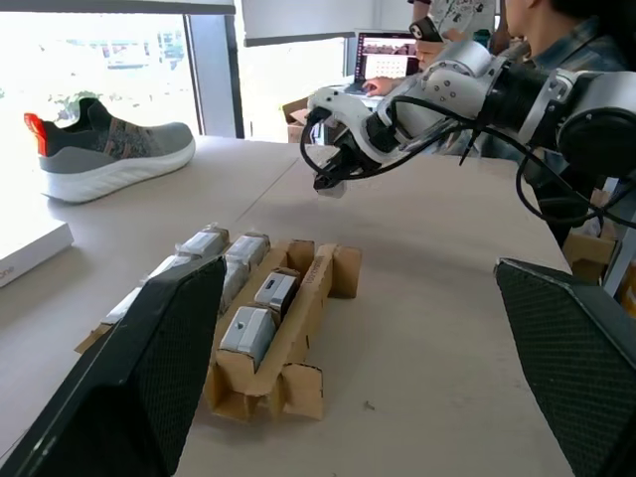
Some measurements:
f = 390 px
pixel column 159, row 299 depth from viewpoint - 2.8 in.
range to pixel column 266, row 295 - 11.4 in.
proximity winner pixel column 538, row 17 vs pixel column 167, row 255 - Pixel column 167, row 255.
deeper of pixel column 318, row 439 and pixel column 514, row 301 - Pixel column 318, row 439.
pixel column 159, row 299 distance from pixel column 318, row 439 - 8.0 in.
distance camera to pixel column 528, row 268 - 3.5 in.
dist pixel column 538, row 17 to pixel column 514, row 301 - 38.6 in.
